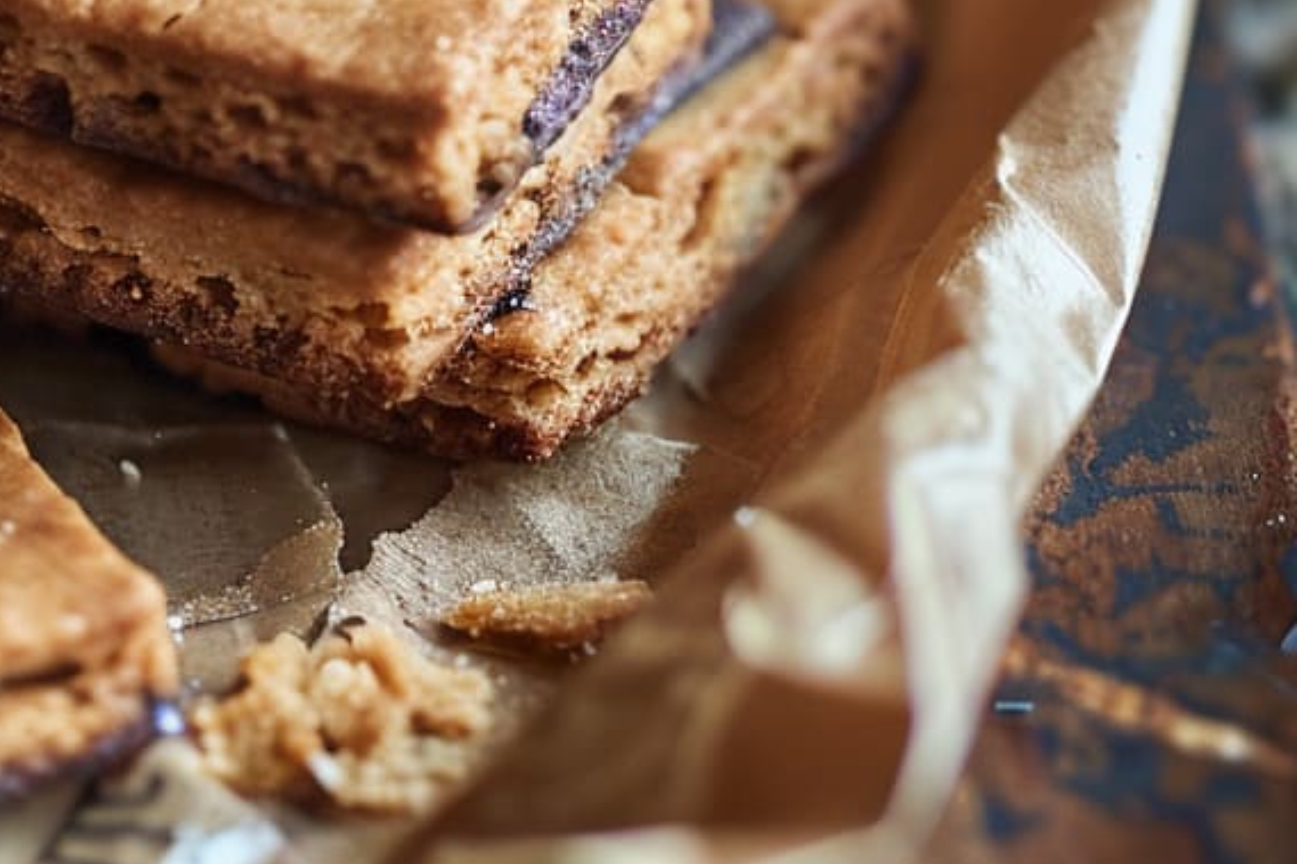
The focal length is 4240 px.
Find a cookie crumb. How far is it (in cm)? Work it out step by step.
Location: (343, 723)
Opposite edges: (197, 728), (488, 719)
Size in pixels = sqrt((488 - 197)**2 + (728 - 719)**2) = 291 px
Actual size ~ 1.9 cm
Depth = focal length * actual size / size in pixels = 4240 * 1.9 / 291 = 27.7 cm
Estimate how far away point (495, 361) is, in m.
0.289
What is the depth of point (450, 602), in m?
0.283
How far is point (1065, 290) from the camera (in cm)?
28.3
